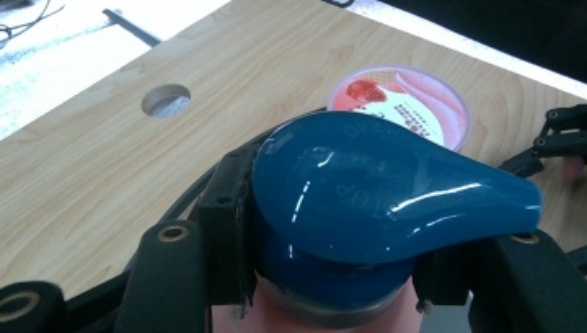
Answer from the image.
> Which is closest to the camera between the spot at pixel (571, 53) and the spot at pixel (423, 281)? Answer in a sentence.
The spot at pixel (423, 281) is the nearer one.
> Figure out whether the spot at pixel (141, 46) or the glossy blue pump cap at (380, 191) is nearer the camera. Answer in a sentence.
The glossy blue pump cap at (380, 191) is closest.
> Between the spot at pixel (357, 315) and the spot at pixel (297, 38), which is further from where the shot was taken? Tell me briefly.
The spot at pixel (297, 38).
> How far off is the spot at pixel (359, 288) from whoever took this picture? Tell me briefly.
About 78 millimetres from the camera.
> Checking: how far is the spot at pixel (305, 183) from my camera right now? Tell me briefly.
About 75 millimetres from the camera.
